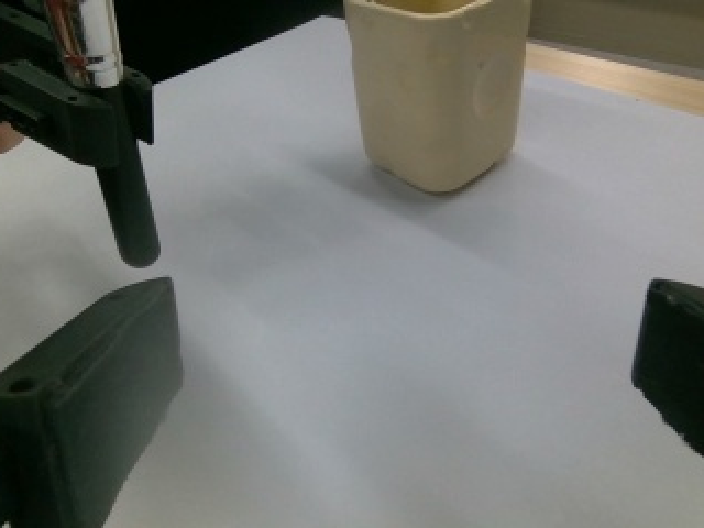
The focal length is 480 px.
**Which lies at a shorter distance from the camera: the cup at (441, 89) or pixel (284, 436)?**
pixel (284, 436)

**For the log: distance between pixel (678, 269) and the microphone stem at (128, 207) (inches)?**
9.9

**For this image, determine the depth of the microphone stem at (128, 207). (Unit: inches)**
7.1

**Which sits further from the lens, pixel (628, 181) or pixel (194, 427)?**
pixel (628, 181)

